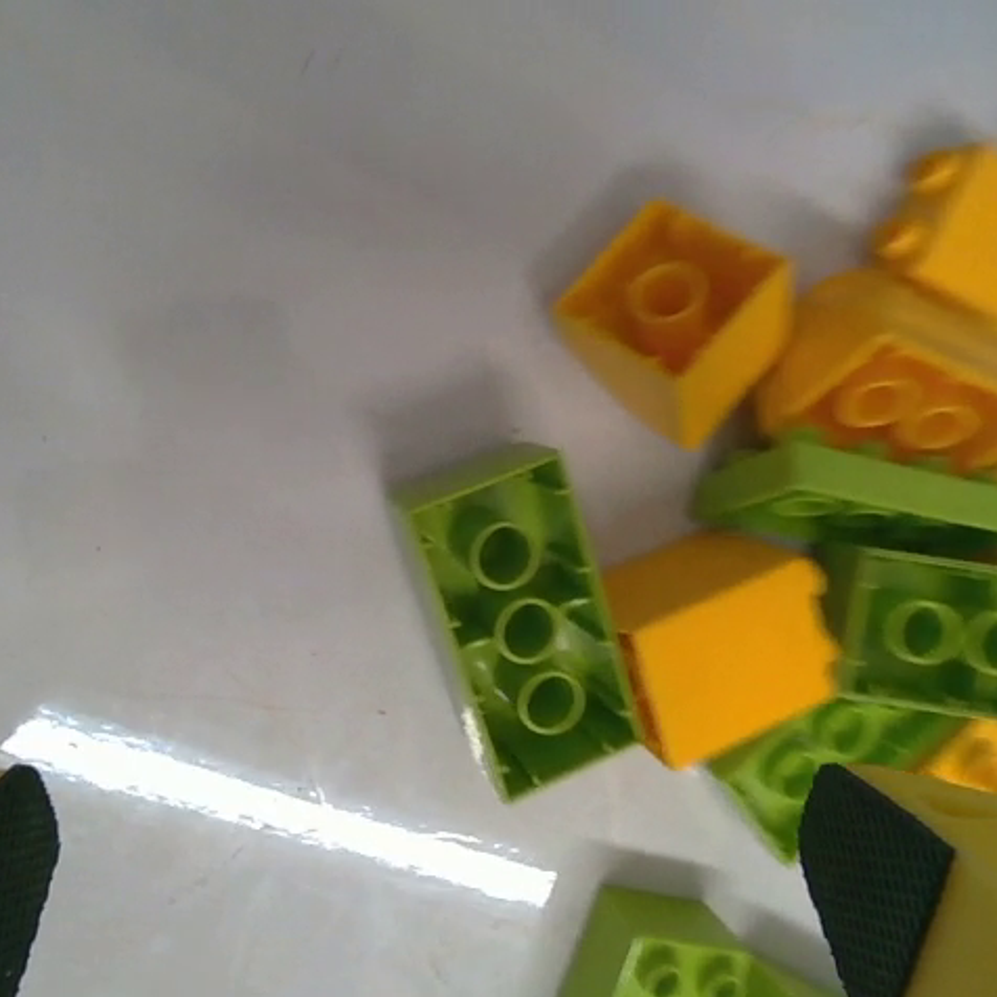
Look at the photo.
- hand-cam up/down offset from the gripper axis to the lime green brick at pixel <650, 951>: down: 9.7 centimetres
- the lime green lego at pixel <771, 769> distance from fingertips: 13.0 centimetres
- end effector advance needed to reach the studded orange block at pixel <725, 639>: 6.2 centimetres
- required lateral move for the studded orange block at pixel <725, 639>: right
